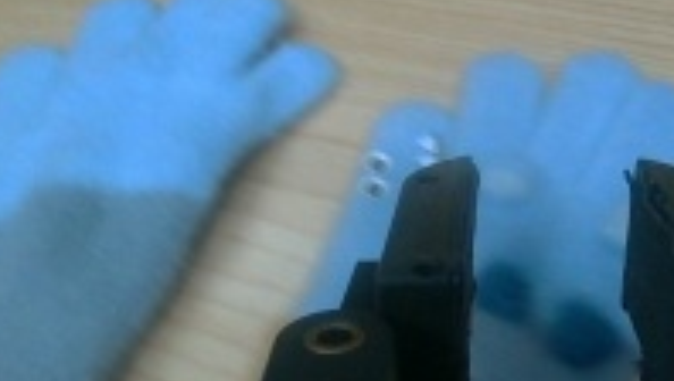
Determine whether the spot at column 365, row 188 is positioned at a distance of less than 400mm from the camera. (Y/N) Y.
Determine whether the spot at column 205, row 379 is positioned at a distance of less than 120mm from the camera. (Y/N) N.
Determine whether the glove located at column 559, row 205 is positioned at a distance of less than 370mm from the camera. (Y/N) Y.
Determine whether the spot at column 498, row 28 is positioned at a distance of less than 100mm from the camera. (Y/N) N.
